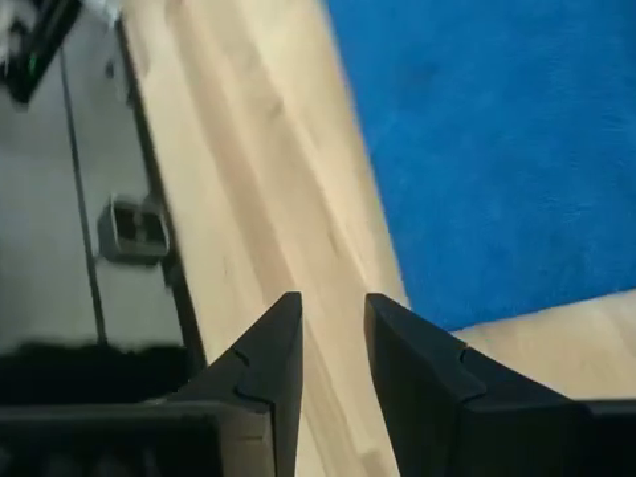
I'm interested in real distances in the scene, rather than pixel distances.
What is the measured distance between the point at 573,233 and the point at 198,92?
11.89 inches

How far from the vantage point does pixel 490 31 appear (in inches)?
8.32

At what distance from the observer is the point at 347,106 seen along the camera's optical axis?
26.1 centimetres

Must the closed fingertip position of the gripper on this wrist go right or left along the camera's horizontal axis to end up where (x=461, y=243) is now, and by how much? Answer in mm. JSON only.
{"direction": "right", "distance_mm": 60}

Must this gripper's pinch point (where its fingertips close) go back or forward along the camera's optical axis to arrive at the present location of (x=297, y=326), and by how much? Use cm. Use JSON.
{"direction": "back", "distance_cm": 2.4}

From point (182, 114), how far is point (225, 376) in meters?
0.350

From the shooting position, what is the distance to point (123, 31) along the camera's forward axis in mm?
474

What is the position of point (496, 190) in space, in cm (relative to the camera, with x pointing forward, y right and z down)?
(19.9, 8.1, -2.2)

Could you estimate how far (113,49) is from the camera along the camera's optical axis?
1.597 ft

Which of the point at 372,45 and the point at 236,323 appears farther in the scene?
the point at 236,323

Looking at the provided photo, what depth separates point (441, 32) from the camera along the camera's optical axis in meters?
0.228

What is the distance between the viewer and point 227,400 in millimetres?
57

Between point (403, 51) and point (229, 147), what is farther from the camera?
point (229, 147)

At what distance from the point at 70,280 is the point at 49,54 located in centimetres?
186.8

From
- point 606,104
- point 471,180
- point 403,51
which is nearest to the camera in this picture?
point 606,104

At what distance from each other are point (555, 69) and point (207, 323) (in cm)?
25.8

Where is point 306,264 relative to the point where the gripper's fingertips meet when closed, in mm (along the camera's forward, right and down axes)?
(153, -14, -3)

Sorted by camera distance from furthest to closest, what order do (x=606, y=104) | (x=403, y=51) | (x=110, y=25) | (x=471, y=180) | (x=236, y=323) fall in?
(x=110, y=25) > (x=236, y=323) > (x=403, y=51) > (x=471, y=180) > (x=606, y=104)

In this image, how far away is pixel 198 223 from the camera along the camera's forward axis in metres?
0.335

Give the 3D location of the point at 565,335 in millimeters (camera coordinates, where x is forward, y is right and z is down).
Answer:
(176, 99, 39)

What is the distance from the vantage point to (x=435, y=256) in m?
0.211

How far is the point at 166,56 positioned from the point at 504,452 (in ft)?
1.439

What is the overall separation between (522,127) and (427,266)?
0.251 feet

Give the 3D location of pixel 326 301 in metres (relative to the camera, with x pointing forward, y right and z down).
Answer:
(0.249, 0.005, 0.036)

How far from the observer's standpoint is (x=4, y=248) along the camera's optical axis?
289.3 centimetres

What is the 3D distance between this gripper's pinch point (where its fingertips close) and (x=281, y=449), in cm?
4.8

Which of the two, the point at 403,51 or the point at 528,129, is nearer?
the point at 528,129
